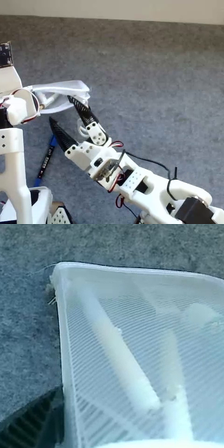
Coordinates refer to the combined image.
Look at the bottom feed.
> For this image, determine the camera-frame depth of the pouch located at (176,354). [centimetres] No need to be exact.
About 24 centimetres
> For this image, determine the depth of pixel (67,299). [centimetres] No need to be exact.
About 25 centimetres
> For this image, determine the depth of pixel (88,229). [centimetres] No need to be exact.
About 28 centimetres
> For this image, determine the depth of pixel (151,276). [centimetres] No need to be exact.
About 27 centimetres
